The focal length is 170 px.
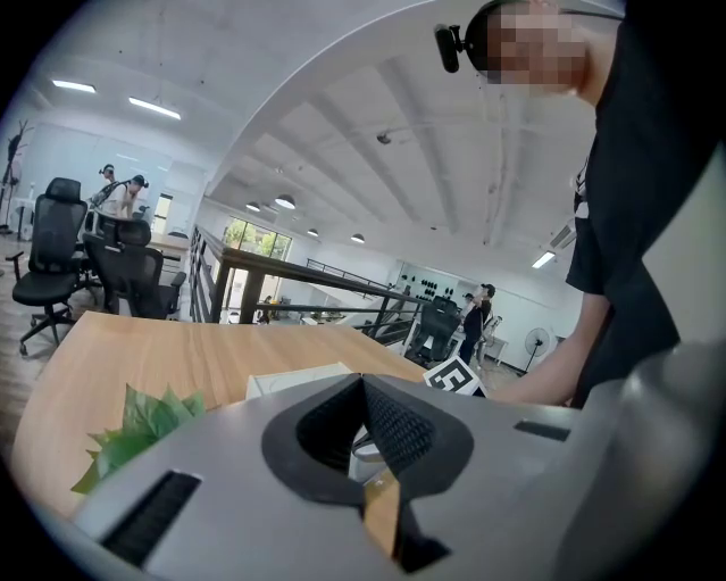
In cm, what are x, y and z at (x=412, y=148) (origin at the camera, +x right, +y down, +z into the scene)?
(101.4, -287.9, 283.3)

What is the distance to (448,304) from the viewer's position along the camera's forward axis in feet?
6.677

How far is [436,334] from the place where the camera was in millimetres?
2175

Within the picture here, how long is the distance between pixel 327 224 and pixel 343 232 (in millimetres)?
749

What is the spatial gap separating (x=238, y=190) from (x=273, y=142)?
9.706 ft

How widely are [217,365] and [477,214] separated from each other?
5.594 meters

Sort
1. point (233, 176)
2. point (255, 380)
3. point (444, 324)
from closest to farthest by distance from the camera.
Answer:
point (255, 380) < point (444, 324) < point (233, 176)

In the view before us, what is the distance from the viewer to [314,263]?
268.77 inches

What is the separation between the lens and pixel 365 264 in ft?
22.615

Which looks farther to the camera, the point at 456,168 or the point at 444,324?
the point at 456,168

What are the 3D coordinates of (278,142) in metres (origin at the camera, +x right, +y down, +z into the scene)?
(-2.035, -3.613, 3.174)

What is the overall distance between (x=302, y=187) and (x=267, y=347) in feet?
19.034

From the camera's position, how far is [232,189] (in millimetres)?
4805

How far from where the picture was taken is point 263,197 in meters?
5.552

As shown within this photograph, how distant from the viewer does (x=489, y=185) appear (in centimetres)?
257.2

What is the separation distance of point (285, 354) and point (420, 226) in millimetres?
6656

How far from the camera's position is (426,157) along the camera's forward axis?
2.655m

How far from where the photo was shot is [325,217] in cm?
667.0

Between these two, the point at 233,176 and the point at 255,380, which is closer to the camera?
the point at 255,380

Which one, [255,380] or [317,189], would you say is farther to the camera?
[317,189]

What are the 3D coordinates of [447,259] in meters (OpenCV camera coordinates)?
(2.975, -1.092, 5.695)

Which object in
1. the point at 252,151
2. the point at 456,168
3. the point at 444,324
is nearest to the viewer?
the point at 444,324

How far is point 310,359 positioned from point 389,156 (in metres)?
4.410
